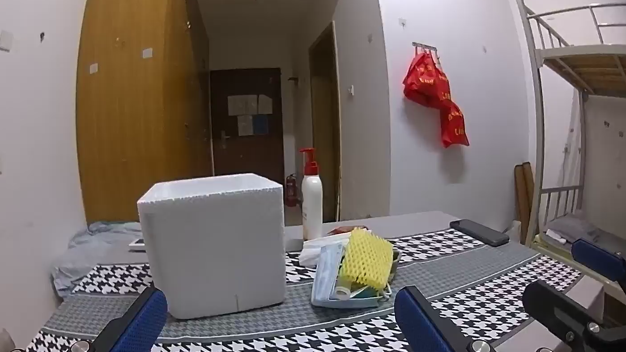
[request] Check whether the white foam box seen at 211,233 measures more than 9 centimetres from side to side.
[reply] yes
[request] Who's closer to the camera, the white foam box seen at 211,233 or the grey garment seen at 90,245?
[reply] the white foam box
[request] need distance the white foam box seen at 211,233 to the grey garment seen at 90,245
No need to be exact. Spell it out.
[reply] one hundred twenty-eight centimetres
